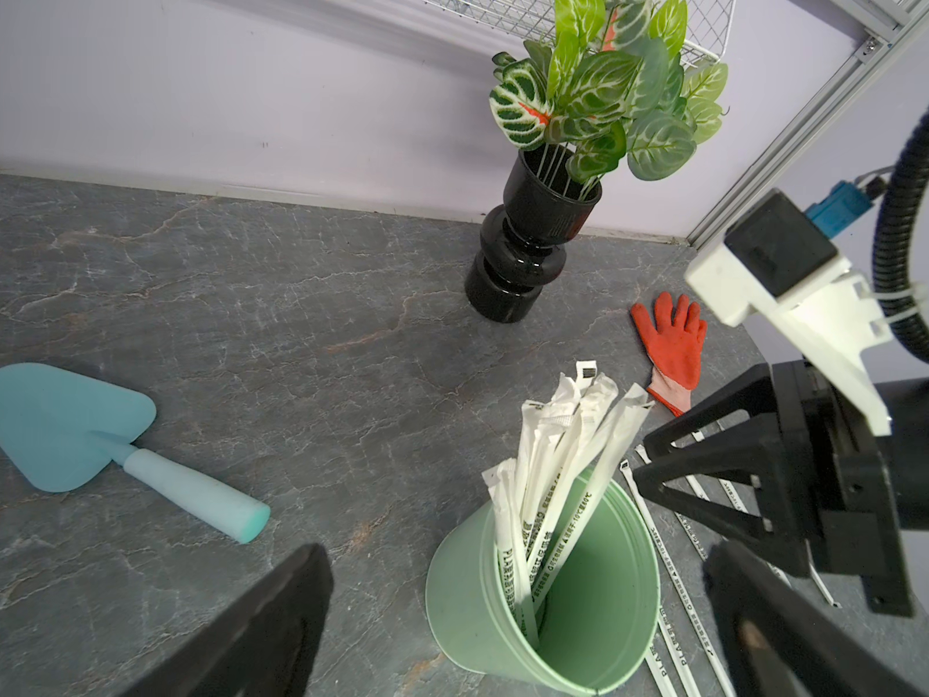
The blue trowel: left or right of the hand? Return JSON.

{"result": "left"}

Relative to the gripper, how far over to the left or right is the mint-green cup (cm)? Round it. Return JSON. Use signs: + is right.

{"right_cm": 6}

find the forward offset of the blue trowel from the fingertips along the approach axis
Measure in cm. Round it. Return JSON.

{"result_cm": 16}

